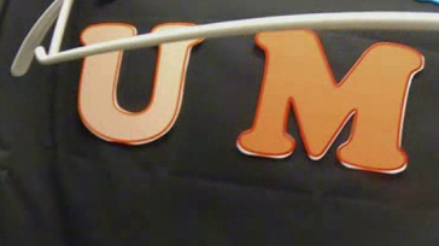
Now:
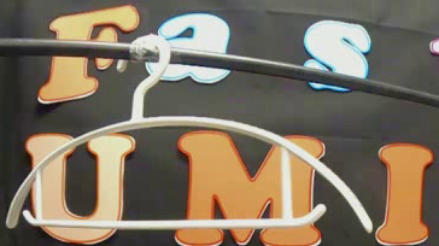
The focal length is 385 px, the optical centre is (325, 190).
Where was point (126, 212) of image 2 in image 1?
[183, 110]
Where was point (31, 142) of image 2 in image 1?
[88, 32]
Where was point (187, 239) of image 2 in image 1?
[251, 146]
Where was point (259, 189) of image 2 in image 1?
[344, 98]
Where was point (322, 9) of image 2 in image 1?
out of view
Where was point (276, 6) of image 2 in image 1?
out of view
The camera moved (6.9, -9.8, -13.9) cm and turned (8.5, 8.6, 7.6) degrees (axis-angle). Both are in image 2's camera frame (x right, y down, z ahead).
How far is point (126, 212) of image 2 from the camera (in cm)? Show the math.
Match in image 1: (183, 110)
Lens distortion: too large to triangulate
Depth ≈ 95.9 cm
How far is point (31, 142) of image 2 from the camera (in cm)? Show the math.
Match in image 1: (88, 32)
Lens distortion: too large to triangulate
Depth ≈ 85.3 cm
